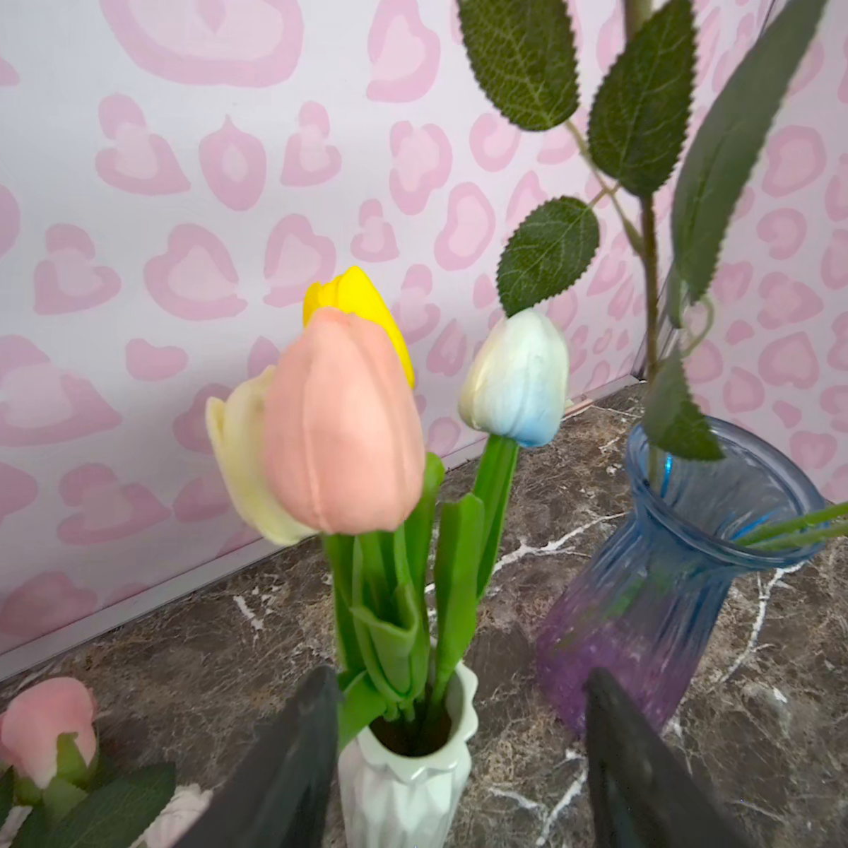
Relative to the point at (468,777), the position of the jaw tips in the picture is higher.
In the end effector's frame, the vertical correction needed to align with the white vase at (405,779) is 10 cm down.
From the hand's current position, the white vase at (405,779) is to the left.
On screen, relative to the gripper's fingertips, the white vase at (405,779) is lower.
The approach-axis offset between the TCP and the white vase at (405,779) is 4 cm.
